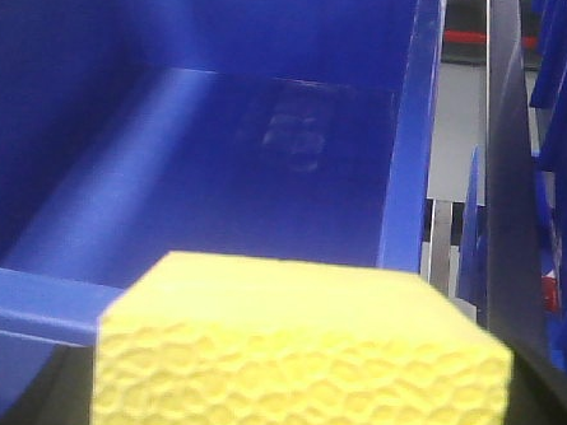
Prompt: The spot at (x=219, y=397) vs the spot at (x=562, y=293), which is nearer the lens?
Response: spot at (x=219, y=397)

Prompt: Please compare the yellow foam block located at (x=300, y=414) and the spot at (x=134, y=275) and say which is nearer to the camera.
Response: yellow foam block located at (x=300, y=414)

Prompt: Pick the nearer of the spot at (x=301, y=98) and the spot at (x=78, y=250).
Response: spot at (x=78, y=250)

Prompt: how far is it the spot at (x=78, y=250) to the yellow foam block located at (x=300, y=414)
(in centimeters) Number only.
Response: 47

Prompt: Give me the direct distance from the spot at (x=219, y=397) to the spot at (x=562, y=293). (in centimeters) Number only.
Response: 43

